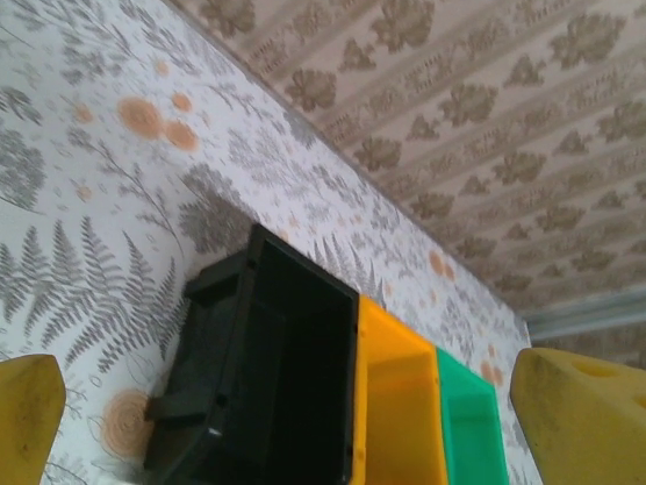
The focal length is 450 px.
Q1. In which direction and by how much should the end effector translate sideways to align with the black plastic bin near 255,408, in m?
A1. 0.021 m to the left, roughly.

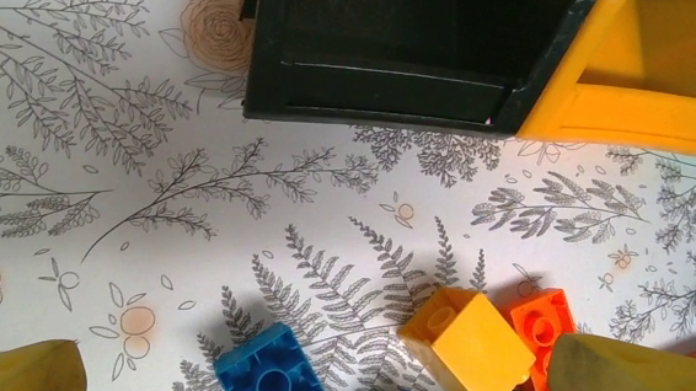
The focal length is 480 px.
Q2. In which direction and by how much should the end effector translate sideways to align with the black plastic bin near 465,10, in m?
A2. 0.076 m to the right, roughly.

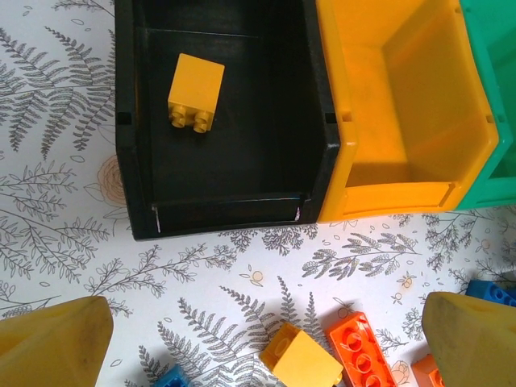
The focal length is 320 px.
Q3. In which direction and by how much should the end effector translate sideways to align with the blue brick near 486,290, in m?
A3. 0.183 m to the right, roughly.

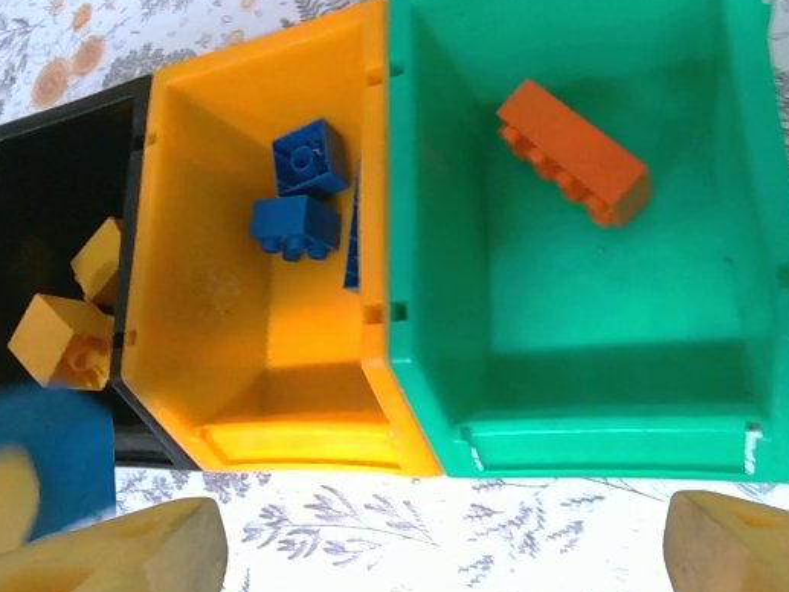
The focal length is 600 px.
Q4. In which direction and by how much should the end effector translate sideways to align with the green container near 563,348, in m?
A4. 0.052 m to the right, roughly.

